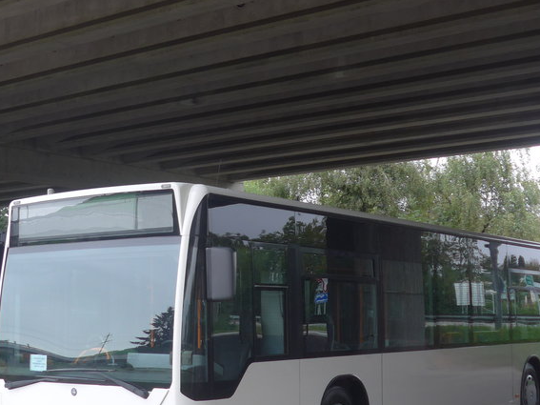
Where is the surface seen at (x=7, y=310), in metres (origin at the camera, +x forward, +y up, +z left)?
(9.58, -1.09, 2.66)

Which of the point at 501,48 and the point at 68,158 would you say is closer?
the point at 501,48

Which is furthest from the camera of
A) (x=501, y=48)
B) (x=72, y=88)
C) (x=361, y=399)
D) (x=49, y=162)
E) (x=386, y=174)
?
(x=386, y=174)

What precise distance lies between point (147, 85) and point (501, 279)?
886 cm

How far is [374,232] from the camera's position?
11766 millimetres

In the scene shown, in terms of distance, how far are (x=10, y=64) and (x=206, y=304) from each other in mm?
12725

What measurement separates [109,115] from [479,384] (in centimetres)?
1286

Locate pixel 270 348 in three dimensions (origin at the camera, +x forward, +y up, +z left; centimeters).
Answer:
(944, -142, -1)

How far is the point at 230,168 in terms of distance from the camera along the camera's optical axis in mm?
31904

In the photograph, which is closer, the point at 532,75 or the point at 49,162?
the point at 532,75

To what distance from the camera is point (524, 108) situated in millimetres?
22536

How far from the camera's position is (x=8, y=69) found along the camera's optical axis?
19798mm

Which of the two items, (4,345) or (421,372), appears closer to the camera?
(4,345)

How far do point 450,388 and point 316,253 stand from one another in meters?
3.73

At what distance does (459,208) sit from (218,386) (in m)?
30.7

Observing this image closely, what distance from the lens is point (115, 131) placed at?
2593 centimetres

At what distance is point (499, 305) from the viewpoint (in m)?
15.0

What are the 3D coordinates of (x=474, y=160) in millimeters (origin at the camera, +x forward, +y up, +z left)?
(39816, 1667, -8136)

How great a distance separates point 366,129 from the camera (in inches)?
991

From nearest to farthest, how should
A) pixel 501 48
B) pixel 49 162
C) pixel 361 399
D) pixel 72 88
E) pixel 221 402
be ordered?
pixel 221 402, pixel 361 399, pixel 501 48, pixel 72 88, pixel 49 162

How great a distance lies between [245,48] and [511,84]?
5.93m

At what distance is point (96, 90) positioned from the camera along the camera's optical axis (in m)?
20.7

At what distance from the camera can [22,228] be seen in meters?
9.76
